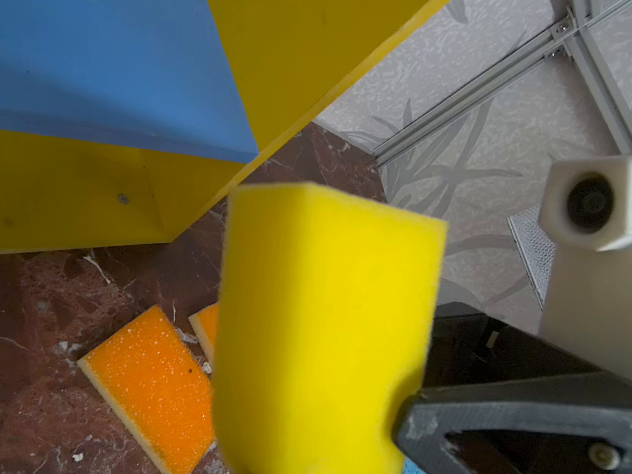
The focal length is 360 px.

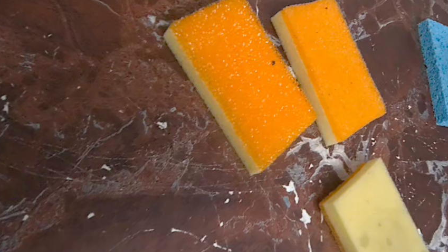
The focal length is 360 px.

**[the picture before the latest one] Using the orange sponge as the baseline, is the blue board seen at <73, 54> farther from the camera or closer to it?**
closer

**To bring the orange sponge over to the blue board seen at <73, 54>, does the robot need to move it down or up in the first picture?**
up

